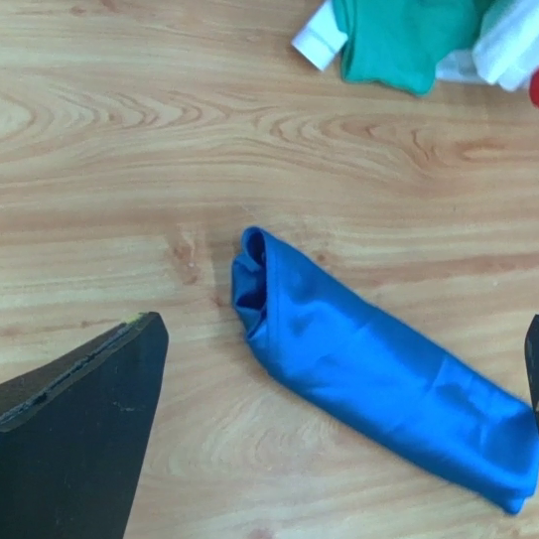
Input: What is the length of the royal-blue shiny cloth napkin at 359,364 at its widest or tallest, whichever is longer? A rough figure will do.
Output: 24cm
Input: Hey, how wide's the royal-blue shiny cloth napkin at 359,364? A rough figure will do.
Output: 7cm
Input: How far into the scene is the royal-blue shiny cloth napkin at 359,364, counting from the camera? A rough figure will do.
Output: 38cm
